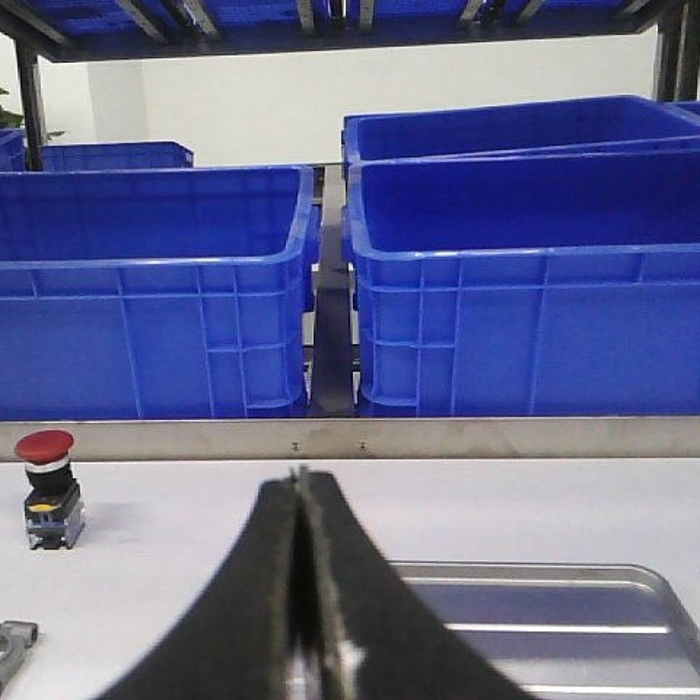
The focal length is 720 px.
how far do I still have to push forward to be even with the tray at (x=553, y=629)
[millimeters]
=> 219 millimetres.
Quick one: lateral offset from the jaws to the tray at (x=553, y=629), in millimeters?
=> 143 millimetres right.
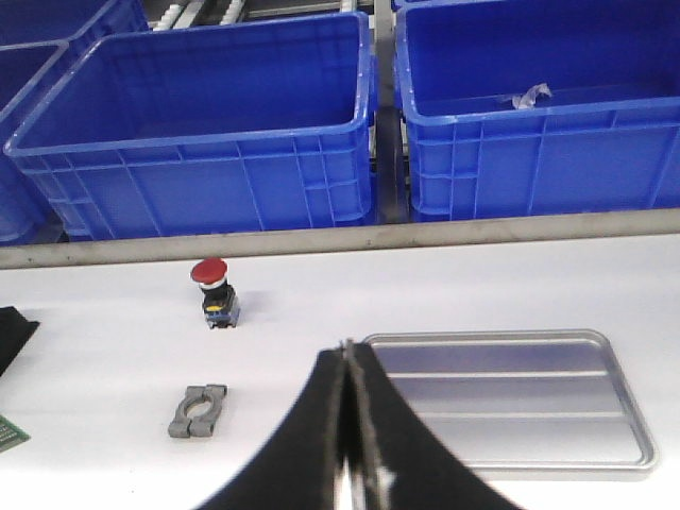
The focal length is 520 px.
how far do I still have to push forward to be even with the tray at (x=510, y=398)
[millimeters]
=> 289 millimetres.
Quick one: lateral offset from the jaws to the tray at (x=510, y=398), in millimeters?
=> 148 millimetres right.
